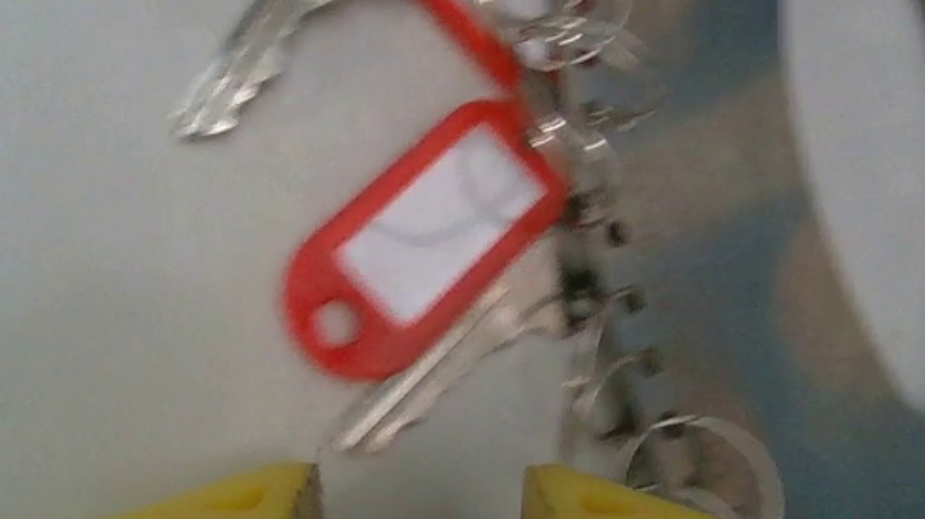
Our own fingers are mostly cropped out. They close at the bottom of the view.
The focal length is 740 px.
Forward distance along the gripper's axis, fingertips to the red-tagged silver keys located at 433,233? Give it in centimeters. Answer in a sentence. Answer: Along where the gripper points, the separation between its tips and the red-tagged silver keys located at 433,233 is 2.6 cm.
